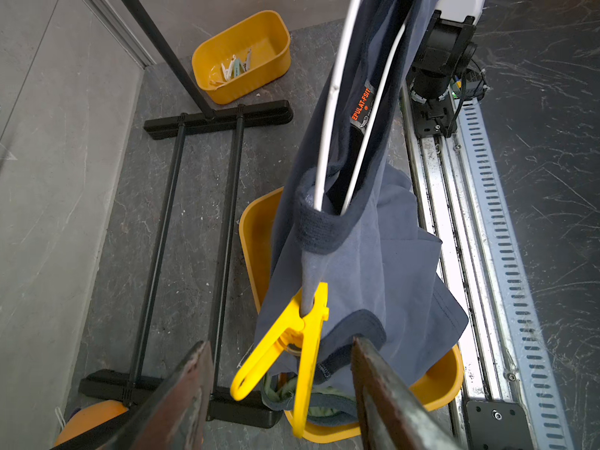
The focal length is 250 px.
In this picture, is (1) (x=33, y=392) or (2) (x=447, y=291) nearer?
(2) (x=447, y=291)

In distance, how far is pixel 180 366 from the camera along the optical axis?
0.260 ft

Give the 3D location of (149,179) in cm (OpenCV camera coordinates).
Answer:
(-38.3, -10.9, 60.4)

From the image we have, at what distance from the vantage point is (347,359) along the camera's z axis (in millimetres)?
178

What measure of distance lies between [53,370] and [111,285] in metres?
0.178

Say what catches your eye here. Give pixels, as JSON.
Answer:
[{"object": "yellow clothespin", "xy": [294, 330]}, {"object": "yellow bin", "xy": [256, 242]}]

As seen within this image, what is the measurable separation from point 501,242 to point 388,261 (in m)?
0.260

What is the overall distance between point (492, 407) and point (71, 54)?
1019 millimetres

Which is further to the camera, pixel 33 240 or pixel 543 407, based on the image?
pixel 33 240

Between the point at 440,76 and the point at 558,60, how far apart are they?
0.816 ft

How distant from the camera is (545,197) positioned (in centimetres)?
44.7

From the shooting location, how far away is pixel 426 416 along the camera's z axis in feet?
0.210

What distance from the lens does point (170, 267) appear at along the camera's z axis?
0.525 metres

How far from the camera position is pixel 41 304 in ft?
1.532

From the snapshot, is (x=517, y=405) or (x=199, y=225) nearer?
(x=517, y=405)

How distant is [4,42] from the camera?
42.1 centimetres

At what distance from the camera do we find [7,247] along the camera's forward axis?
16.45 inches

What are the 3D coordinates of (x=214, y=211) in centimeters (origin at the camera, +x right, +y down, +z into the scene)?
(-19.2, -3.0, 54.6)
